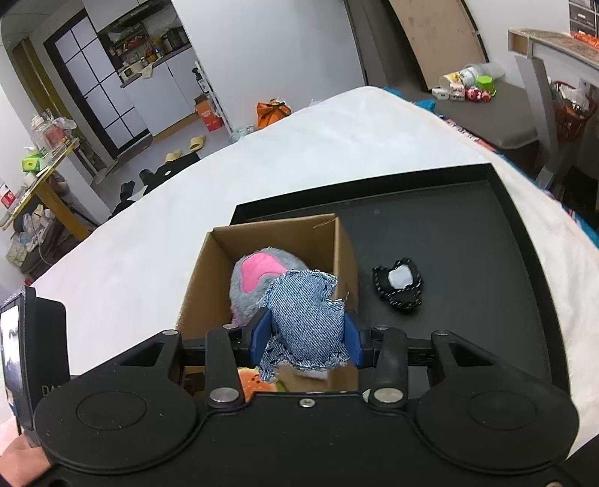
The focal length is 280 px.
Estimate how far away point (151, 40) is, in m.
1.855
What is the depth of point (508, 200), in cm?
28.4
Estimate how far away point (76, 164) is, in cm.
205.5
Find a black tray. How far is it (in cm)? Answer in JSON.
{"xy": [456, 220], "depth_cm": 32.2}
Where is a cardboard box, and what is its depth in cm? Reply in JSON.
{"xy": [213, 122], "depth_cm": 189.6}
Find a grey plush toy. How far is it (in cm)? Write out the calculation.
Location: (254, 271)
Edges: (231, 302), (286, 252)
Size in pixels = √((286 - 231)² + (302 - 252)²) = 74 px
Real size ≈ 7.5 cm
Depth = focal length · real size / size in pixels = 280 · 7.5 / 74 = 28.4 cm
